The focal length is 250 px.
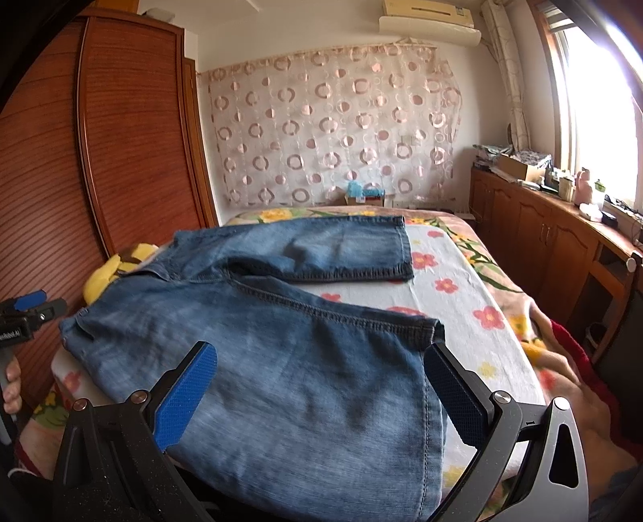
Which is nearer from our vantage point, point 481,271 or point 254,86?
point 481,271

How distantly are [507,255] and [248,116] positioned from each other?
2.31 meters

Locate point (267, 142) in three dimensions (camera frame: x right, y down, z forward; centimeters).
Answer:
(-42.9, -118.4, 190.0)

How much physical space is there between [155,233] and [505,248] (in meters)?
2.09

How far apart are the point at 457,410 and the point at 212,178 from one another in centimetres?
252.9

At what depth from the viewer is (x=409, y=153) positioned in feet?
5.75

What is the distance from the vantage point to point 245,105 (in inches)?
68.34

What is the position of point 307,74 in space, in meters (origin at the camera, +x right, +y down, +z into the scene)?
(-0.077, -1.678, 1.546)

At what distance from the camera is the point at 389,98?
1549 mm

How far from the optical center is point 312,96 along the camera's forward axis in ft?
5.41

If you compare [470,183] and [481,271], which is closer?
[481,271]

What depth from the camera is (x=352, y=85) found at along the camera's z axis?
1.55 meters

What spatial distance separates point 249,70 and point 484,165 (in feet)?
7.03

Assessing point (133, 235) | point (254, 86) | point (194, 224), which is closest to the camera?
point (133, 235)

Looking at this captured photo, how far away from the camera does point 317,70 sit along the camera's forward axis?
4.965 feet

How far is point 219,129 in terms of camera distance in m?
1.87

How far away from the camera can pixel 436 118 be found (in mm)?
1534

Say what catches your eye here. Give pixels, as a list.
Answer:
- white bedsheet (462, 304)
